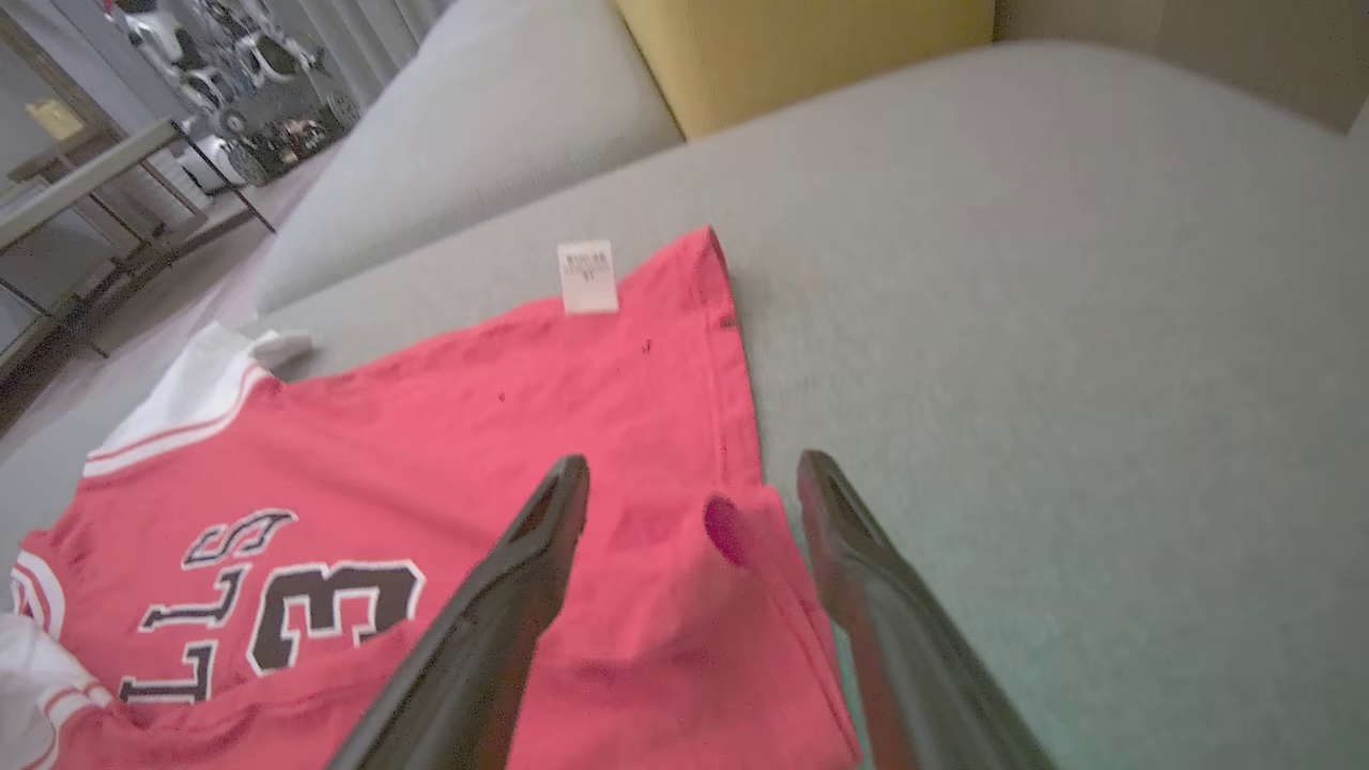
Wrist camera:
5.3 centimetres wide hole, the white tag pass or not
Yes
